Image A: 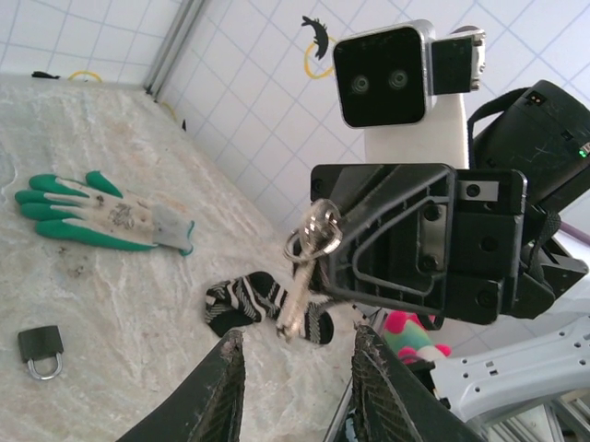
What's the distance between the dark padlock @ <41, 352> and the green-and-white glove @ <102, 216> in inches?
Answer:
Approx. 7 inches
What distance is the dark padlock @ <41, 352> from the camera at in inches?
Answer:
Approx. 13 inches
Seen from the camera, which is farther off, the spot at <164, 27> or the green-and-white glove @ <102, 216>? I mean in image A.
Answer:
The spot at <164, 27>
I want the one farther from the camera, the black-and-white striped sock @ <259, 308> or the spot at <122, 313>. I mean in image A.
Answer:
The black-and-white striped sock @ <259, 308>
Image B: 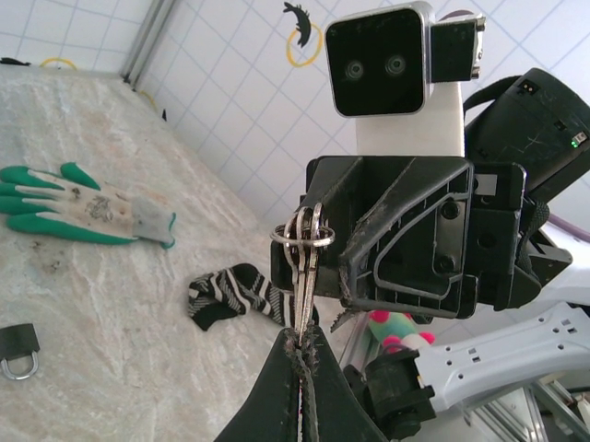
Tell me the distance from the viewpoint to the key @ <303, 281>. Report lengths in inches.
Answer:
Approx. 4 inches
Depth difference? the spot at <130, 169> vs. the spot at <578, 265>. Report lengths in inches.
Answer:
Approx. 12 inches
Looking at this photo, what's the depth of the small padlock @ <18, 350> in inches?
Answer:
Approx. 13 inches
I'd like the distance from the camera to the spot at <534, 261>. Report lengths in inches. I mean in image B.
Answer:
Approx. 10 inches
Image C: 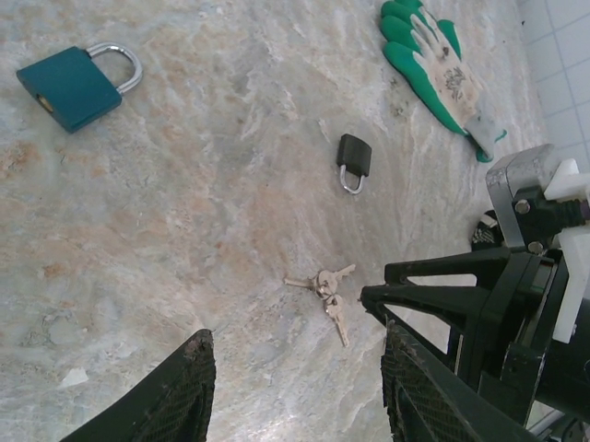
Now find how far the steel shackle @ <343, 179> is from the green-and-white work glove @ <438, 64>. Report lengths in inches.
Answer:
Approx. 8 inches
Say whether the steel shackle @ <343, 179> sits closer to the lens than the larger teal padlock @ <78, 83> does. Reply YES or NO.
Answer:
NO
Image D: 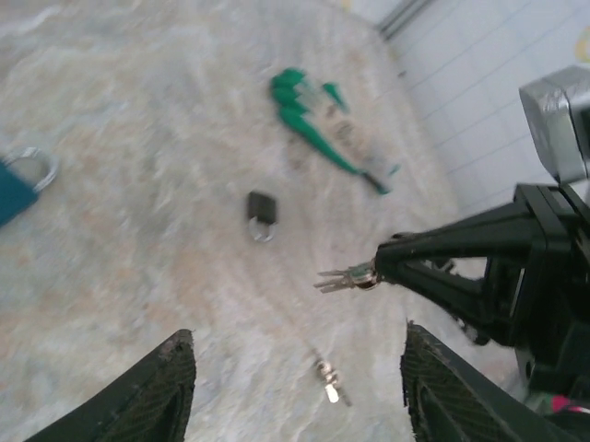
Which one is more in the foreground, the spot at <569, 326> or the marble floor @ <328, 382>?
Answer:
The spot at <569, 326>
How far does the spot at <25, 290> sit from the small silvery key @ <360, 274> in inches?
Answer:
Approx. 8 inches
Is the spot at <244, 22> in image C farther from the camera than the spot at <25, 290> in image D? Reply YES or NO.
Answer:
YES
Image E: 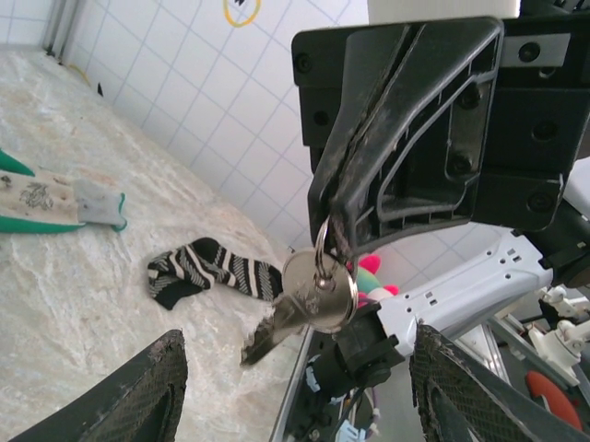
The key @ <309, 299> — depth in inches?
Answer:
Approx. 3 inches
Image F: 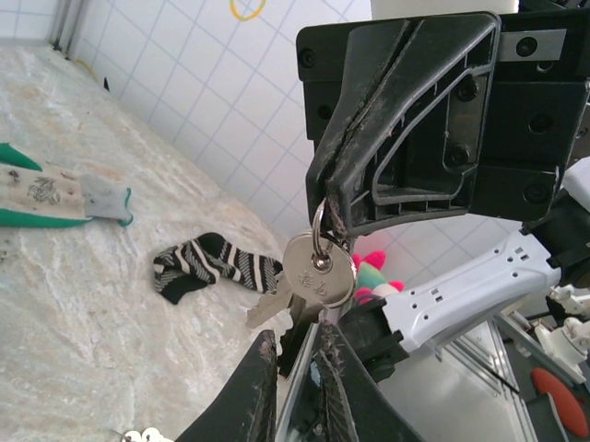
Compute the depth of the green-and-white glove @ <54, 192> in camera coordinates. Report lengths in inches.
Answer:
Approx. 17 inches
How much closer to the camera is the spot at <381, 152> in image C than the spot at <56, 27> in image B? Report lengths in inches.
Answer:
11 inches
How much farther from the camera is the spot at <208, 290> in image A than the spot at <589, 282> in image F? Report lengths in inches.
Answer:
4 inches
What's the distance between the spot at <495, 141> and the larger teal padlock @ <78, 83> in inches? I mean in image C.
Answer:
Approx. 18 inches
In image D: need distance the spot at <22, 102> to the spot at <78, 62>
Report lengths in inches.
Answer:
Approx. 3 inches
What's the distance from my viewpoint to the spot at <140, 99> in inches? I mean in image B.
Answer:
Approx. 30 inches
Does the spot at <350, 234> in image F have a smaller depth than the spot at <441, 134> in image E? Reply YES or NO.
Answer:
YES
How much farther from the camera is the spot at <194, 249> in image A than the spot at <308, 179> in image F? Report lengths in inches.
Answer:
19 inches
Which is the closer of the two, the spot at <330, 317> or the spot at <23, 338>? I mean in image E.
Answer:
The spot at <330, 317>
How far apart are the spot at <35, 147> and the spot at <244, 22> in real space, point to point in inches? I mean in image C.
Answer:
Approx. 7 inches
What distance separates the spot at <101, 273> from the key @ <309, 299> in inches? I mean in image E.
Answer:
Approx. 17 inches
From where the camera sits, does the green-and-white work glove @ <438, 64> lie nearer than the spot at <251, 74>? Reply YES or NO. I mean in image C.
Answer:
NO
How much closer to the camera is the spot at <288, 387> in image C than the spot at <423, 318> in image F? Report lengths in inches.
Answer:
7 inches
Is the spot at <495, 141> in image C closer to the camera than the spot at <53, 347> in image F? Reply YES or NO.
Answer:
NO
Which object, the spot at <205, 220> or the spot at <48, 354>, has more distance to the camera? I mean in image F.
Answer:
The spot at <205, 220>
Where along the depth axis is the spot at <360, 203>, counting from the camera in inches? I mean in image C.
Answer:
Approx. 13 inches
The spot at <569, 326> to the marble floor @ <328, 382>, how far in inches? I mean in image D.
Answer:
Approx. 9 inches
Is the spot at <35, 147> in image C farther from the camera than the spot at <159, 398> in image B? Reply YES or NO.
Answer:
NO
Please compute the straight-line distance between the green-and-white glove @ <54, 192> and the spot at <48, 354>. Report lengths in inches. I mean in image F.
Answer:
Approx. 8 inches
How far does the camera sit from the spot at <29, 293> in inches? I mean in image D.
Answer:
Approx. 9 inches
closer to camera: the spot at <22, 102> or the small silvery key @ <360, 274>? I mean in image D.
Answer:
The small silvery key @ <360, 274>
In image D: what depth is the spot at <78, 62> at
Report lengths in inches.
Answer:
Approx. 12 inches
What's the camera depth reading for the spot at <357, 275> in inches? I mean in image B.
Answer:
Approx. 4 inches
